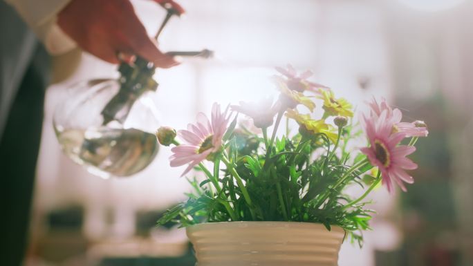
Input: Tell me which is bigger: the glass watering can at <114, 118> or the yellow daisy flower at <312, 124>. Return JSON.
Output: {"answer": "glass watering can"}
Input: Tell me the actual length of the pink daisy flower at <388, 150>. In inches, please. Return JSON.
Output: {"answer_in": 2.3}
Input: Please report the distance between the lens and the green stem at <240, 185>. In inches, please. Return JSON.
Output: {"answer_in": 21.9}
